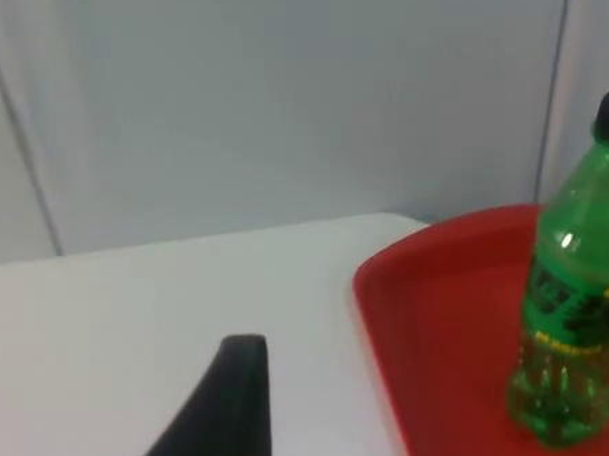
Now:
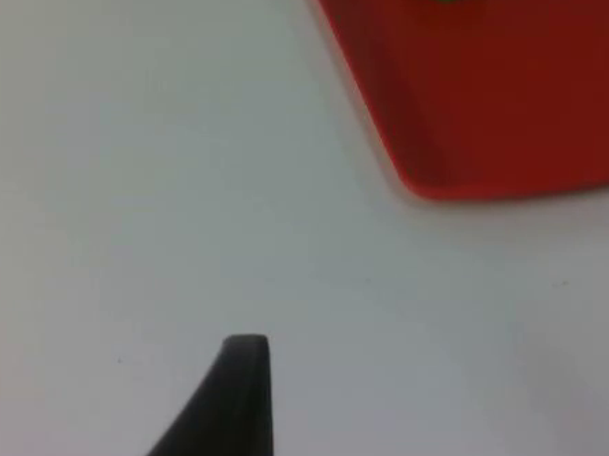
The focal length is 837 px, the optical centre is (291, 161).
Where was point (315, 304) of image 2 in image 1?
out of view
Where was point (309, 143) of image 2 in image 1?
out of view
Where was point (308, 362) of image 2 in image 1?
out of view
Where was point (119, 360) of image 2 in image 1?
out of view
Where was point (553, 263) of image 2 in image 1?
out of view
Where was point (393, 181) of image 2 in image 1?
out of view
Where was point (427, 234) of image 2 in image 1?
out of view
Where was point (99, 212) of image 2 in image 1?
out of view
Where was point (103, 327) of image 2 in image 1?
out of view
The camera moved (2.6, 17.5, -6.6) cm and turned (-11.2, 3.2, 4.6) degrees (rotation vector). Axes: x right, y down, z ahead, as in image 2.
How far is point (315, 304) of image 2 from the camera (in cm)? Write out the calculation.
Same point in image 1: out of view, so can't triangulate
Estimated depth ≈ 45.6 cm
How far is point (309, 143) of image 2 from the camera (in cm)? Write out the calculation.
Same point in image 1: out of view, so can't triangulate
Estimated depth ≈ 53.0 cm
